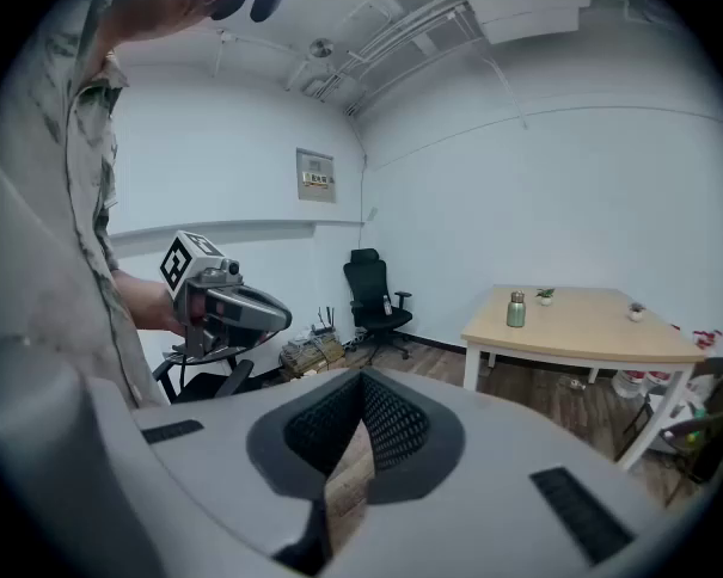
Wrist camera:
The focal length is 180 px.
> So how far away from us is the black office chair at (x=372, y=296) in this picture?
91.8in
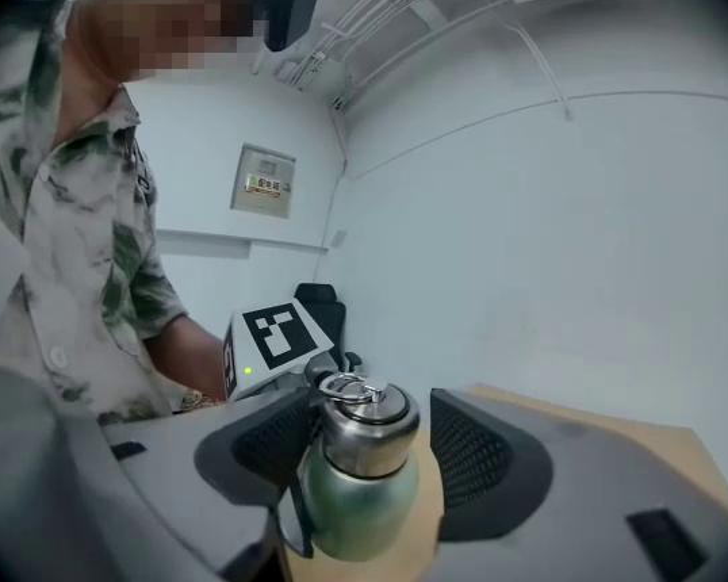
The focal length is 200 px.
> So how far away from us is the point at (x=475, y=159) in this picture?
41.6in
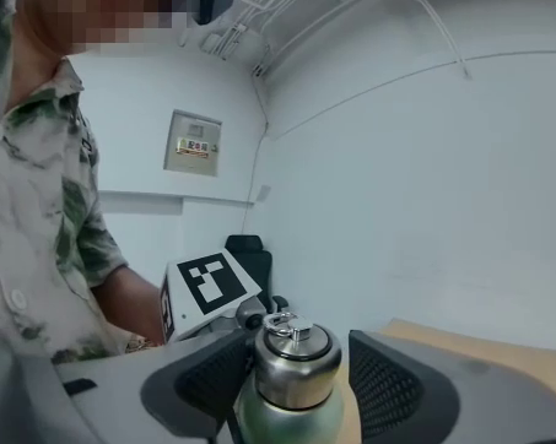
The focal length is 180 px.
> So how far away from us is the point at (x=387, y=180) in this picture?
41.8in
